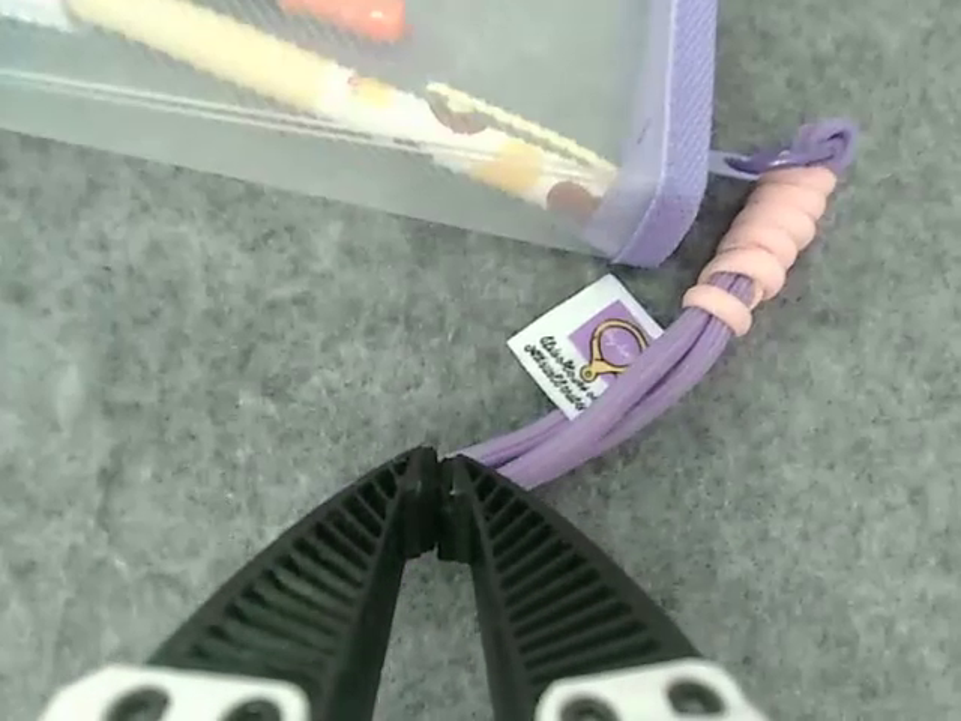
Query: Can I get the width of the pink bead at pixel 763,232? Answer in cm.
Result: 1.5 cm or so.
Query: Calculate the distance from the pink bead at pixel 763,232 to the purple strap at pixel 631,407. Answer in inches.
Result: approx 1.9 in
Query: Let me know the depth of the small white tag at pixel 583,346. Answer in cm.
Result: Looks like 14.7 cm.
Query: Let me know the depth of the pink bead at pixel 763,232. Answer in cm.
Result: Roughly 14.5 cm.
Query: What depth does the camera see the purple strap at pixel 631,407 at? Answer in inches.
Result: Approximately 5.5 in.
